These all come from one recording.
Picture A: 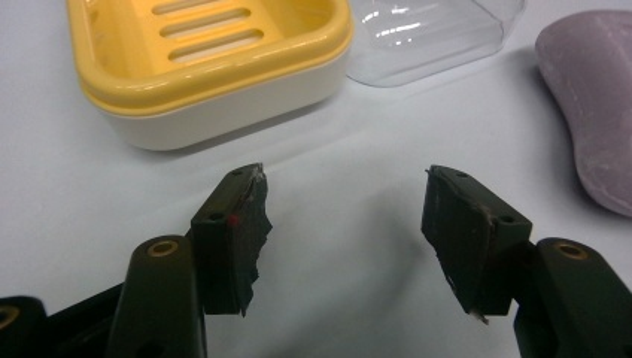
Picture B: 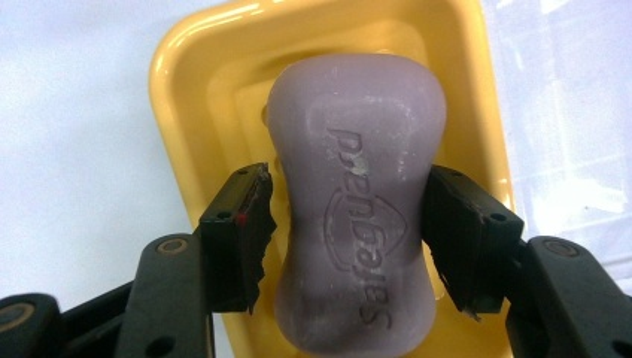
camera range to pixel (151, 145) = 12.7 centimetres
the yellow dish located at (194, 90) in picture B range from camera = 9.7 centimetres
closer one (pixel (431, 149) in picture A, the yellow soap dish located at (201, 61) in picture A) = The yellow soap dish located at (201, 61) in picture A
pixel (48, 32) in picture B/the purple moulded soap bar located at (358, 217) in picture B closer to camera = The purple moulded soap bar located at (358, 217) in picture B
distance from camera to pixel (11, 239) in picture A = 10.9 centimetres
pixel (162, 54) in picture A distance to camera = 13.5 centimetres
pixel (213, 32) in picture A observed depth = 14.6 centimetres
